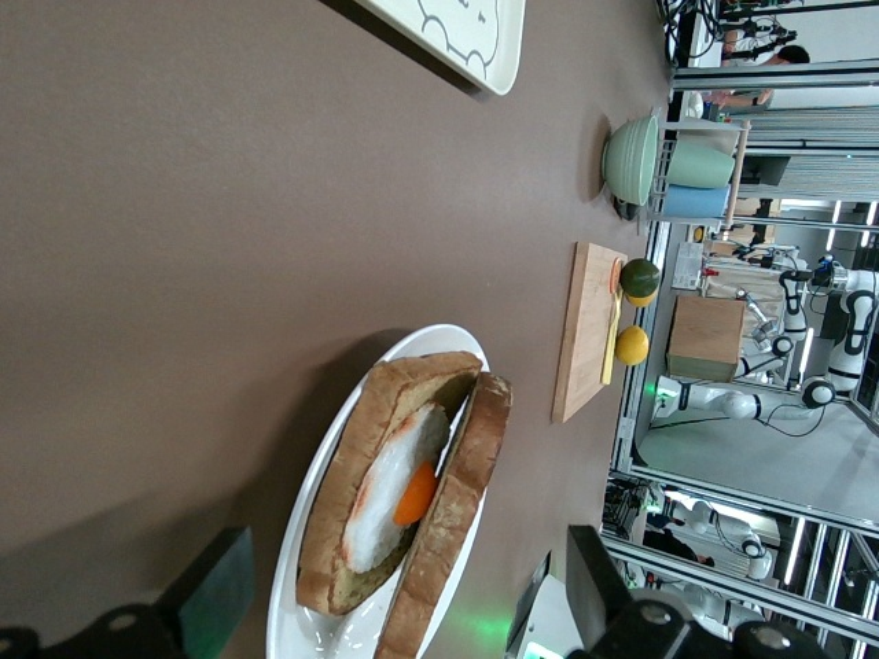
To center the plate at (300, 632) on the tool axis, the gripper moves 5.6 cm left and 8.2 cm down.
Counting only the direction the gripper points, the plate at (300, 632) is ahead of the jaw tips by 7.3 cm.
The approach-axis offset between the TCP and the egg slice at (419, 438) is 9.2 cm.
